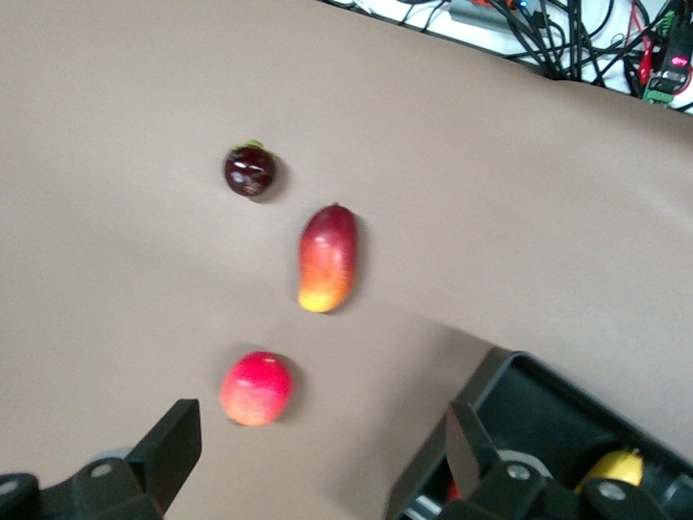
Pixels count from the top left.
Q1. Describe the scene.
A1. Three fruit-like items lie spaced out on a plain beige surface, with a black bin holding something yellow at the lower right. Dark gripper parts reach in from the bottom edge. A tangle of cables and electronics is visible in the top right corner.

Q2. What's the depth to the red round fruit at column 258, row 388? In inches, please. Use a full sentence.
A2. From the look of it, the red round fruit at column 258, row 388 is 17.7 in from the camera.

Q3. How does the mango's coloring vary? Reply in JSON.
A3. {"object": "mango", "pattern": "gradient", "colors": ["dark red", "orange", "yellow"]}

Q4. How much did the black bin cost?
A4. Can't tell from the photo.

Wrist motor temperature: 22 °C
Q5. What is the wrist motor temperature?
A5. The wrist motor temperature is 22 °C.

